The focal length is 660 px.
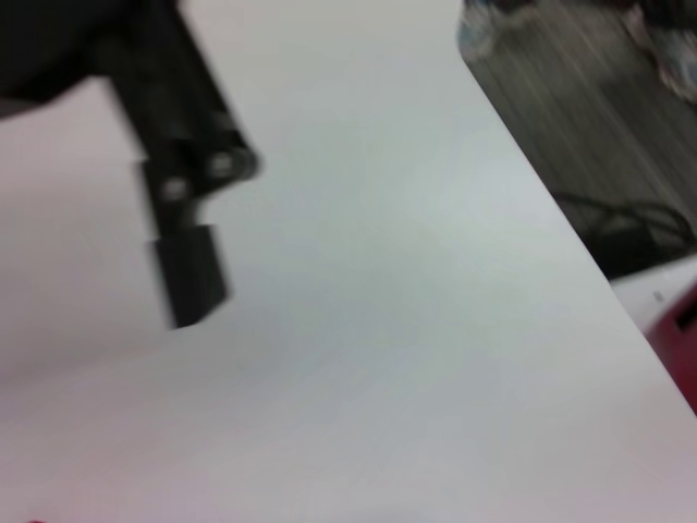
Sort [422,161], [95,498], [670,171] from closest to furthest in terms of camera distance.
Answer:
[95,498], [422,161], [670,171]

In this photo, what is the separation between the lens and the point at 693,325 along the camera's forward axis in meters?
0.556

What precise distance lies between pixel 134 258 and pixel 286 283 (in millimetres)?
69

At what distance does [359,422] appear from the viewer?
0.260 meters

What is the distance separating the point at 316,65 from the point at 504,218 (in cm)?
13.5

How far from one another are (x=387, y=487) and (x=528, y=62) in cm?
125.4

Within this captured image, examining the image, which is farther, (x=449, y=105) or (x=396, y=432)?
(x=449, y=105)

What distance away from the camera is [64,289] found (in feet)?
0.946

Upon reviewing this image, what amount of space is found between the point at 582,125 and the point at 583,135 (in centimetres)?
2.4

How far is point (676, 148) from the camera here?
1.224 m

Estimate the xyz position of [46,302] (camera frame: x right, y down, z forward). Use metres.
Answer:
(-0.126, 0.016, 0.285)

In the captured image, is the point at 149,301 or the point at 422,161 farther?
the point at 422,161

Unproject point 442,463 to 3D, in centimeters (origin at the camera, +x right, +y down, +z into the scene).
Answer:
(3.8, 7.5, 25.2)

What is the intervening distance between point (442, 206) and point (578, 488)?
5.32 inches

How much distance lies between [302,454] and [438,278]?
3.83 inches

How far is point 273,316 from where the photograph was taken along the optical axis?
0.283 metres

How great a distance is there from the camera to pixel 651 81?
1309 millimetres

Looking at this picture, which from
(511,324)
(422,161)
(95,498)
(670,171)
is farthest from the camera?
(670,171)

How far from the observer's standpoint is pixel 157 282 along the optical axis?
0.955ft

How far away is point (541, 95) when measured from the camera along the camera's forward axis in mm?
1301

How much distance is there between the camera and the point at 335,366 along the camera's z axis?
0.272 meters

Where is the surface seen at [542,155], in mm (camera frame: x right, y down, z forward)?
(369, -203, 1224)

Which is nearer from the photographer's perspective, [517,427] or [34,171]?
[517,427]
